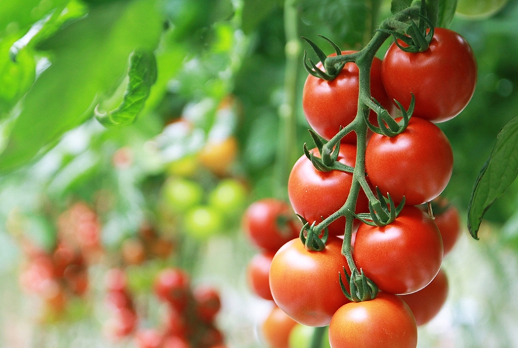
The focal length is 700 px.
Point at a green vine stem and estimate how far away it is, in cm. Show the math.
Location: (361, 128)
Edge pixels: (349, 268), (382, 21)
Size in pixels = √((382 - 349)² + (268 - 21)²) = 249 px
True size ≈ 11.4 cm
Depth = focal length · true size / size in pixels = 700 · 11.4 / 249 = 32.0 cm
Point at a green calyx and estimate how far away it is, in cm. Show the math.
Location: (358, 286)
Edge pixels: (338, 275), (375, 296)
Size in pixels = √((375 - 338)² + (296 - 275)²) = 43 px
True size ≈ 1.9 cm
Depth = focal length · true size / size in pixels = 700 · 1.9 / 43 = 30.9 cm
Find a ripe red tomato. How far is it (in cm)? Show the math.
Location: (432, 76)
Edge pixels: (383, 83), (476, 69)
Size in pixels = √((476 - 383)² + (83 - 69)²) = 94 px
True size ≈ 4.3 cm
Depth = focal length · true size / size in pixels = 700 · 4.3 / 94 = 32.0 cm
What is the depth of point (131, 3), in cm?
45.5
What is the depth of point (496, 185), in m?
0.328
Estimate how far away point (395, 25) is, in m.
0.323
